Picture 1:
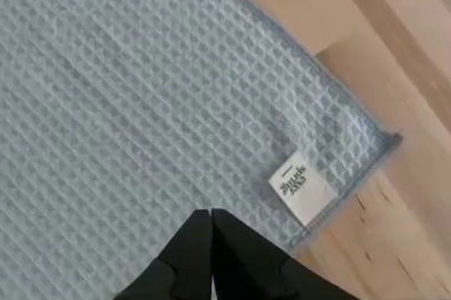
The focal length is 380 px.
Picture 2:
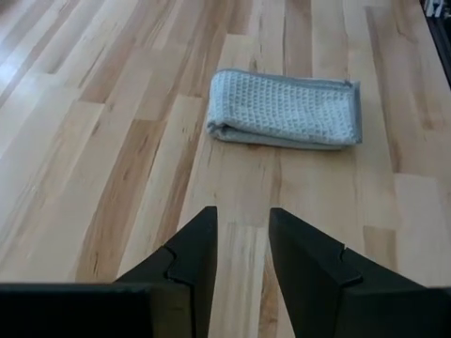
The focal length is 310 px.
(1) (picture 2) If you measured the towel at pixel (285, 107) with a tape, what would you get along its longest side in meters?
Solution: 0.195 m.
